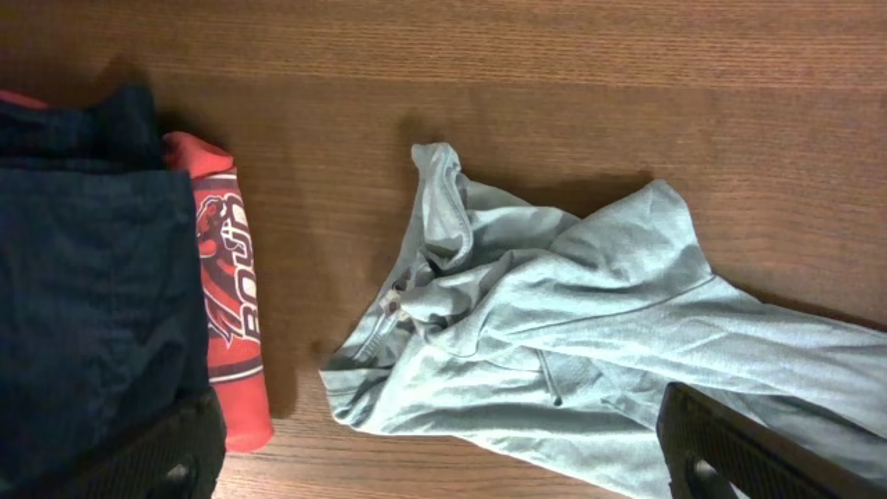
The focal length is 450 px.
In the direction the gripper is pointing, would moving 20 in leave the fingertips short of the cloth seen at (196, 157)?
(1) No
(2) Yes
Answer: 1
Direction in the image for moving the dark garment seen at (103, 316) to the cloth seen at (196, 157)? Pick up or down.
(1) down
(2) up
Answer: 2
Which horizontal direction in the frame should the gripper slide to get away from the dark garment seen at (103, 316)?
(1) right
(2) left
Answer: 1
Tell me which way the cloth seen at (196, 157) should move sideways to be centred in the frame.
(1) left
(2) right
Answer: 2
